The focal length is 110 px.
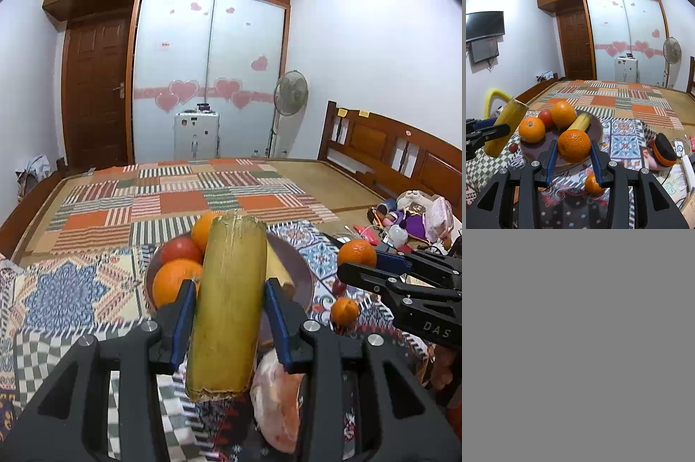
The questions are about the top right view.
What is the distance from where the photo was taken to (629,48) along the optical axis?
1.570 metres

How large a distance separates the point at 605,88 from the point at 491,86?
1379 mm

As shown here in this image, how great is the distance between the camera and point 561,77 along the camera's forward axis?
9.458ft

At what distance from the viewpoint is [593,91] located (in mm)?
1018

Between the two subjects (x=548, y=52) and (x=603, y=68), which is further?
(x=548, y=52)

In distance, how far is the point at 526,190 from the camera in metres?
0.047

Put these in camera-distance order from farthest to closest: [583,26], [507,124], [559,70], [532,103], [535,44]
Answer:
[559,70] → [583,26] → [535,44] → [532,103] → [507,124]

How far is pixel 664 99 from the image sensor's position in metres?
0.779

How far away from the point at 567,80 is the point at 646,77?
199.6 centimetres

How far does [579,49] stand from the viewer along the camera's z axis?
237.3 cm

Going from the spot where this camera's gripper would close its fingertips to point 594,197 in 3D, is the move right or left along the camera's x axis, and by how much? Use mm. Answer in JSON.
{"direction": "right", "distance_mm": 33}

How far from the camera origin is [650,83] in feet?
5.709

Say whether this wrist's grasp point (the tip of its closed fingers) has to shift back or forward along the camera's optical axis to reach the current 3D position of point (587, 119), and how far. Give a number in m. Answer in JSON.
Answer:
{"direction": "forward", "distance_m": 0.118}

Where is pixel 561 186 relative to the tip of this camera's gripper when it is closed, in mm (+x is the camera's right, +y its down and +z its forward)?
(-22, 81, 25)

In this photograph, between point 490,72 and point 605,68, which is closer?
point 490,72

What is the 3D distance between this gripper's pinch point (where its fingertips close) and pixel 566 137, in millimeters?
29

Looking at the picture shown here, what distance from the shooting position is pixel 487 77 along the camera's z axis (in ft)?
3.027

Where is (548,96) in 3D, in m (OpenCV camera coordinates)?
(-0.306, -0.176, 1.017)

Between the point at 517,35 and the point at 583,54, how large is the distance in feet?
5.376

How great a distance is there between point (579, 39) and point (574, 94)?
2.078 m

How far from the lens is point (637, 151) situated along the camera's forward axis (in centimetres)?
19.8

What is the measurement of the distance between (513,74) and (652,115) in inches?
69.71

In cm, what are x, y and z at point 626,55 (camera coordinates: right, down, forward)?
(77.2, -96.8, 149.1)

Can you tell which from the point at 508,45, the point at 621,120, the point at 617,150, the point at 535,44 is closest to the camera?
the point at 617,150

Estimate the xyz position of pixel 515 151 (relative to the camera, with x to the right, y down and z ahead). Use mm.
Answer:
(-159, 89, 223)

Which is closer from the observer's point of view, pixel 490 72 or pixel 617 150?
pixel 617 150

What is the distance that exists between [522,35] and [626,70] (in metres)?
1.828
